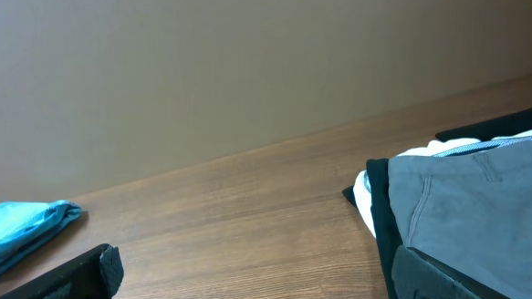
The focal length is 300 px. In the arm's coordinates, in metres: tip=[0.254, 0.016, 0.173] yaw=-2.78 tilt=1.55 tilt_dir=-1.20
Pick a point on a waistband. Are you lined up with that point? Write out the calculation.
Waistband: at (506, 158)
Where the gripper would land if it went straight down: below the picture
Offset right in the picture ≈ 0.242 m
Offset up in the picture ≈ 0.223 m
Picture right, in the arm's axes = (cos(yaw), sin(yaw)) = (cos(-2.78), sin(-2.78)) = (-0.935, -0.354)
Picture up, in the arm's axes = (-sin(yaw), cos(yaw)) = (0.354, -0.935)
Move = offset right × picture right + offset up × picture up = 0.242 × (-0.935, -0.354) + 0.223 × (0.354, -0.935) = (-0.147, -0.294) m
Target = tip + move = (0.254, 0.016) + (-0.147, -0.294) = (0.107, -0.278) m
Length of the move = √((-0.147)² + (-0.294)²) = 0.329 m
Lined up (within 0.02 m)? 0.329 ≥ 0.02, so no
